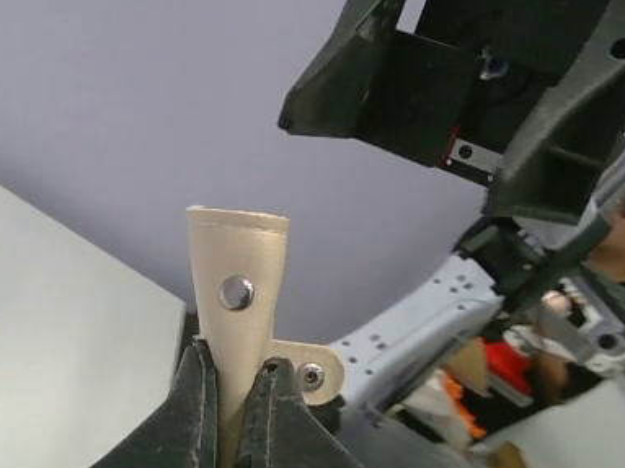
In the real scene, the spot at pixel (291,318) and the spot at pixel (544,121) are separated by 70.9 cm, point to point.
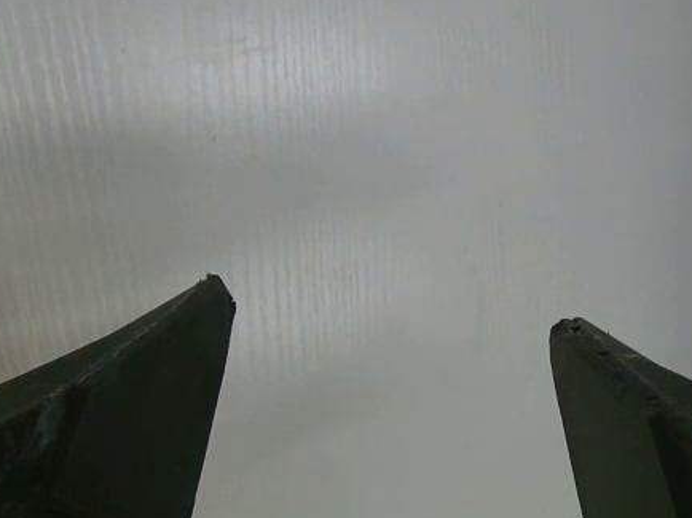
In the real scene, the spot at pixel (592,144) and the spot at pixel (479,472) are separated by 19.3 cm, point to point.
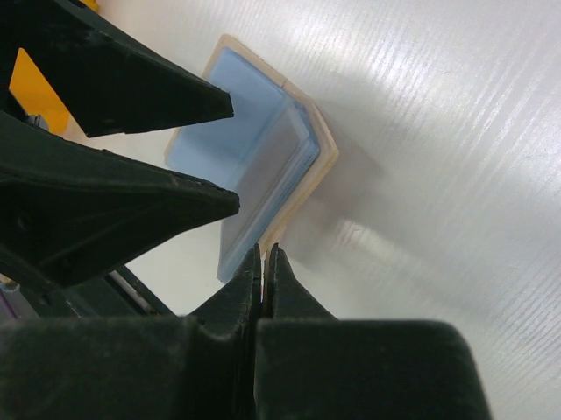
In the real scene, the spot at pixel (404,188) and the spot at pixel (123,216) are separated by 14.1 cm, point to point.
